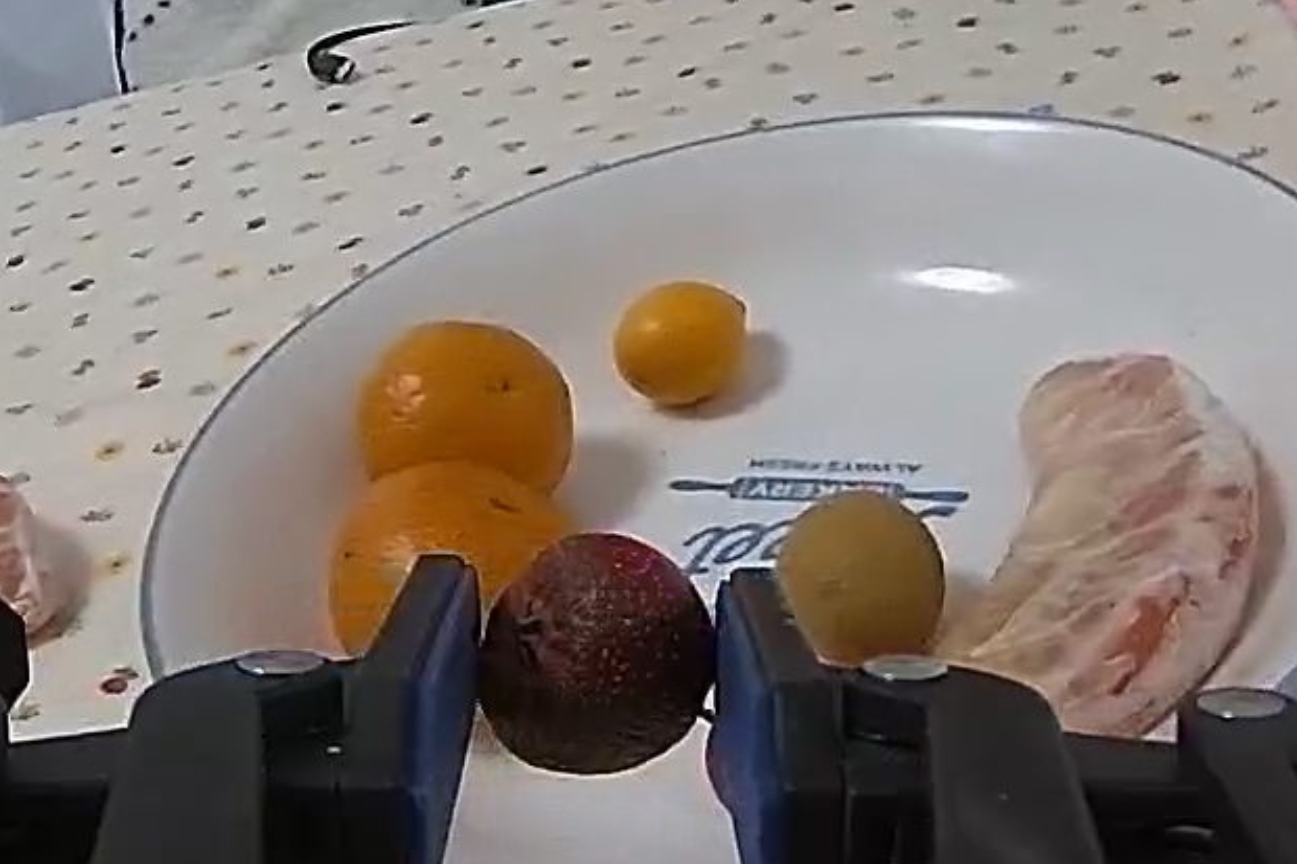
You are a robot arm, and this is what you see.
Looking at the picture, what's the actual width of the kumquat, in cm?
2.7 cm
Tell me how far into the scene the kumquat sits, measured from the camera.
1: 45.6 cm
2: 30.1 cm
2
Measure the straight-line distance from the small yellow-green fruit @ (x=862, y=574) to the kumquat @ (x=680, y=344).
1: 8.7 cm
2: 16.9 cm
1
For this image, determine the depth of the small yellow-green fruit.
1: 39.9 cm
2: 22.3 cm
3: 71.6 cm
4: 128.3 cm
2
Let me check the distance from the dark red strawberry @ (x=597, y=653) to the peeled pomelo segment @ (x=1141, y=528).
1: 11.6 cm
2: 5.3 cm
1
